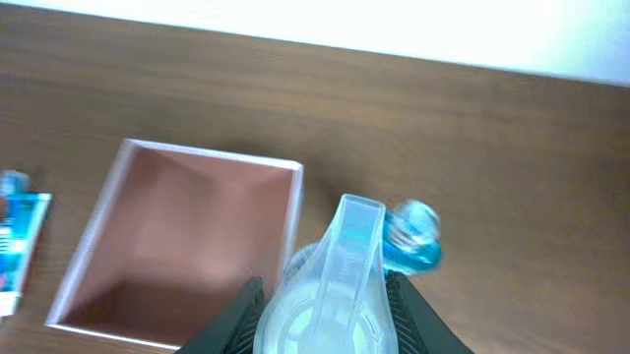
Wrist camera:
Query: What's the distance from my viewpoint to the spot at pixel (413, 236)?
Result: 227 millimetres.
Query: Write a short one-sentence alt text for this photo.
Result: A clear and teal object sits between dark gripper fingers above a brown surface, beside an open box with a white rim.
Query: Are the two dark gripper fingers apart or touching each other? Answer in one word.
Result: Apart
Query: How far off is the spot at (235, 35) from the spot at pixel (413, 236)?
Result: 472 millimetres.
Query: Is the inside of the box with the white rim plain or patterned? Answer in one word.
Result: Plain
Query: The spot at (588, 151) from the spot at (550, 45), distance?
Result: 168 millimetres.
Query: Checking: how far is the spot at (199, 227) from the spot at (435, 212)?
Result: 307 millimetres.
